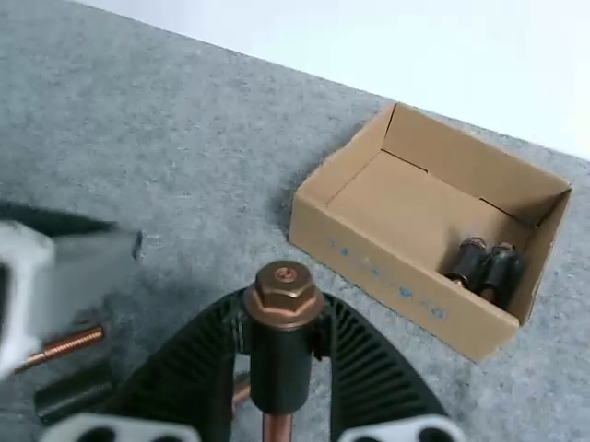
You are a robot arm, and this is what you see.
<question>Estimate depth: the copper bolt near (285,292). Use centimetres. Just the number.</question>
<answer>11.1</answer>
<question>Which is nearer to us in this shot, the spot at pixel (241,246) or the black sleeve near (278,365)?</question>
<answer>black sleeve near (278,365)</answer>
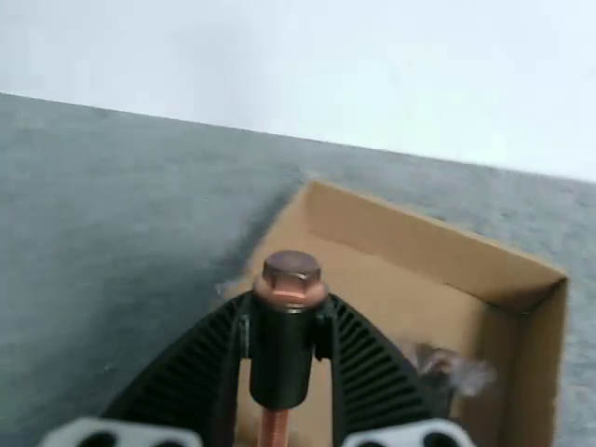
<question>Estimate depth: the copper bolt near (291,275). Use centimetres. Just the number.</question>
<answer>11.3</answer>
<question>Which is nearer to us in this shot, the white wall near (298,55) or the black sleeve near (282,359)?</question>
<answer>black sleeve</answer>
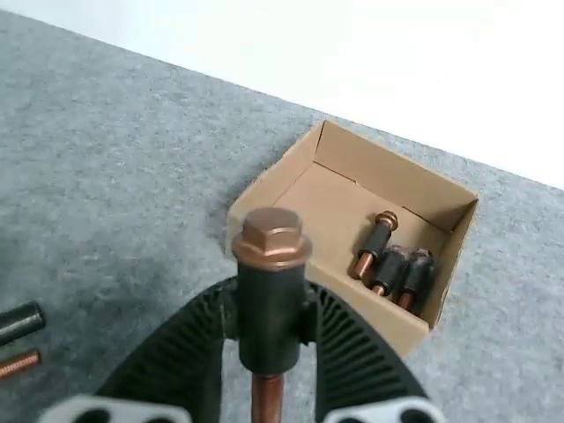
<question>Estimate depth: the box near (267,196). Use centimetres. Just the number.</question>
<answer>33.4</answer>
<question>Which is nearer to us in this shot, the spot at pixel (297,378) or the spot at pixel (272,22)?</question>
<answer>spot at pixel (297,378)</answer>
